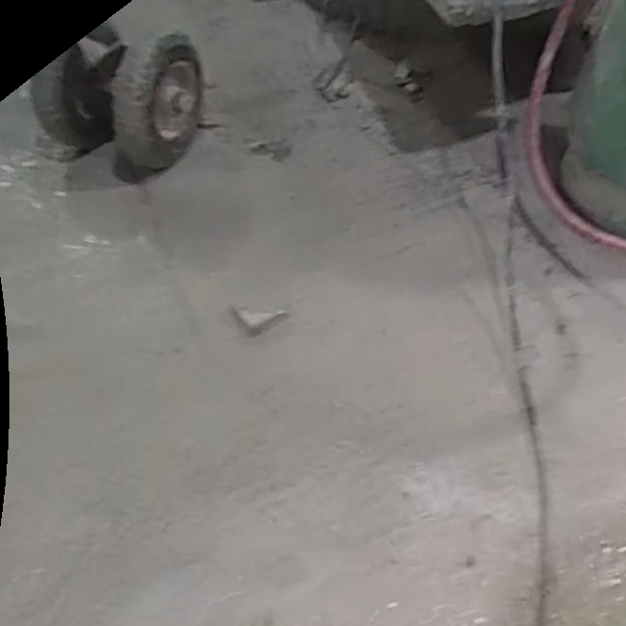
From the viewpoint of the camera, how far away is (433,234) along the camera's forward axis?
94.8 cm

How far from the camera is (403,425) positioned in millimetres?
731

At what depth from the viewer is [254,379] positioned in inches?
29.88

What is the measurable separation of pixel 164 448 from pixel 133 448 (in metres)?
0.032

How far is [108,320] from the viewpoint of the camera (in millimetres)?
801

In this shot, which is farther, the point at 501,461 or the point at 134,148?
the point at 134,148

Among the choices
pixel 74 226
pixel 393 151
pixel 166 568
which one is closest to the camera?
pixel 166 568

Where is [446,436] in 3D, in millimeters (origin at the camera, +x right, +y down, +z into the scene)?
(144, 134, 720)

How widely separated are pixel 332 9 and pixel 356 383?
842 millimetres

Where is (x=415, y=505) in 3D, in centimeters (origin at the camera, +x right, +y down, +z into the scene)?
(10.3, 19.4, 66.9)

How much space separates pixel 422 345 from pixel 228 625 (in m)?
0.382

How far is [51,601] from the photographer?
0.588m

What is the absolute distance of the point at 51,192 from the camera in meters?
0.963

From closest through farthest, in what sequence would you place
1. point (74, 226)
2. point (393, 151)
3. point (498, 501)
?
point (498, 501), point (74, 226), point (393, 151)

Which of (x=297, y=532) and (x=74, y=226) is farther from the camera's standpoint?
(x=74, y=226)

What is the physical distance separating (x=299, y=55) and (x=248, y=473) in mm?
833

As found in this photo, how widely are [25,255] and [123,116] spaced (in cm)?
22.6

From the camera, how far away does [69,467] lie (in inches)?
26.32

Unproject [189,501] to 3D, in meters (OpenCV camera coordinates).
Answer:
(-0.122, 0.187, 0.660)

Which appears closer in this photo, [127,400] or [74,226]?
[127,400]

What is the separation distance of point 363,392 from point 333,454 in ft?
0.293

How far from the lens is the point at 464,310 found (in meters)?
0.838

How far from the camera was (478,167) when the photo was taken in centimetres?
105.6
